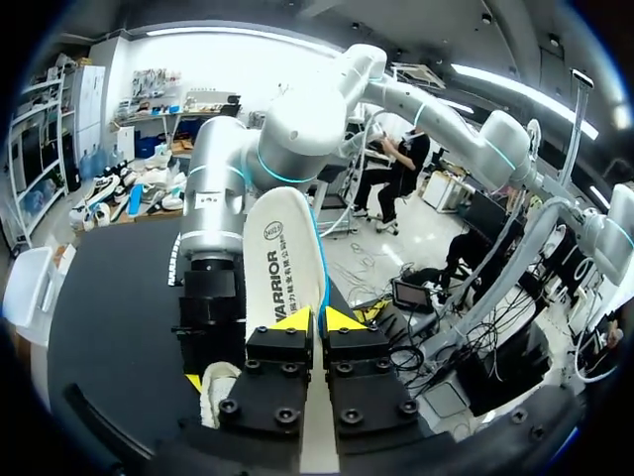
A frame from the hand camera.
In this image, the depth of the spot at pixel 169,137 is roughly 9 ft.
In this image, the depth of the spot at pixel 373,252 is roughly 6 ft.
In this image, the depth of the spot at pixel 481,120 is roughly 12 ft.
